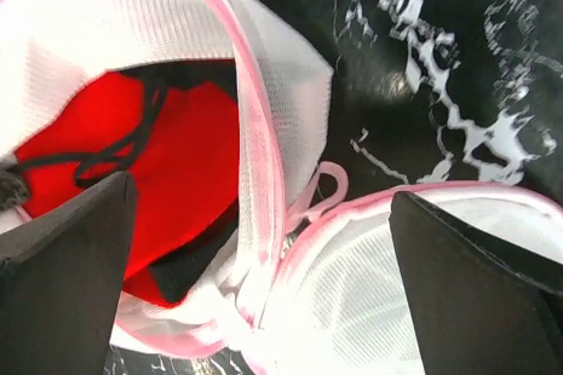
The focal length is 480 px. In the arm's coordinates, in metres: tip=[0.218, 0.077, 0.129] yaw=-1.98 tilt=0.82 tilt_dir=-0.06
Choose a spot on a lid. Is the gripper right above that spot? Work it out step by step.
Lid: pixel (350, 311)
Where the gripper would land: (295, 178)
Error right in the picture ≈ 0.018 m
Error up in the picture ≈ -0.064 m
Picture right, in the arm's axes = (cos(yaw), sin(yaw)) = (cos(-1.98), sin(-1.98)) = (-0.398, -0.917)
Picture up, in the arm's axes = (-sin(yaw), cos(yaw)) = (0.917, -0.398)
Move = error right × picture right + error up × picture up = 0.018 × (-0.398, -0.917) + (-0.064) × (0.917, -0.398) = (-0.066, 0.009) m
New position = tip + move = (0.218, 0.077) + (-0.066, 0.009) = (0.152, 0.086) m
Length of the move = √((-0.066)² + 0.009²) = 0.067 m
Lined up (within 0.02 m)? 0.067 ≥ 0.02, so no
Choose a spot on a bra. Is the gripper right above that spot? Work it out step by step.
Bra: pixel (162, 154)
Where the gripper would land: (295, 178)
Error right in the picture ≈ -0.064 m
Error up in the picture ≈ 0.006 m
Picture right, in the arm's axes = (cos(yaw), sin(yaw)) = (cos(-1.98), sin(-1.98)) = (-0.398, -0.917)
Picture up, in the arm's axes = (-sin(yaw), cos(yaw)) = (0.917, -0.398)
Move = error right × picture right + error up × picture up = -0.064 × (-0.398, -0.917) + 0.006 × (0.917, -0.398) = (0.031, 0.056) m
New position = tip + move = (0.218, 0.077) + (0.031, 0.056) = (0.249, 0.133) m
Length of the move = √(0.031² + 0.056²) = 0.064 m
Lined up (within 0.02 m)? 0.064 ≥ 0.02, so no
